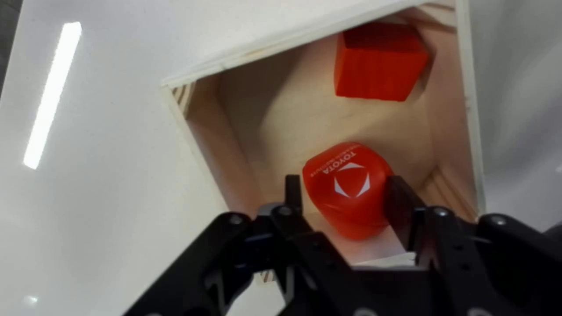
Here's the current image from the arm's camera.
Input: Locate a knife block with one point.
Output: not in frame
Input: Which sits further from the lens, the red block at pixel 380,70 or pixel 303,274?
Output: the red block at pixel 380,70
Input: Distance from pixel 528,108 to pixel 474,230?
Output: 5.0 inches
Input: Distance to pixel 44,172 exceeds distance to pixel 38,57 by how much?
Output: 1.5 inches
